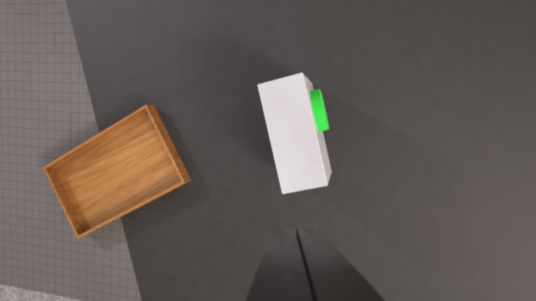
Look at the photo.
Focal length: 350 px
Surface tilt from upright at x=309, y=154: 90 deg
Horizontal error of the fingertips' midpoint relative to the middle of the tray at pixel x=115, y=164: 18.7 cm
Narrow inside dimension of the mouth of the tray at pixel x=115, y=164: 7.0 cm
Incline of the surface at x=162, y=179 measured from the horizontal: 0 deg
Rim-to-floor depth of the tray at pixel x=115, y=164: 1.0 cm
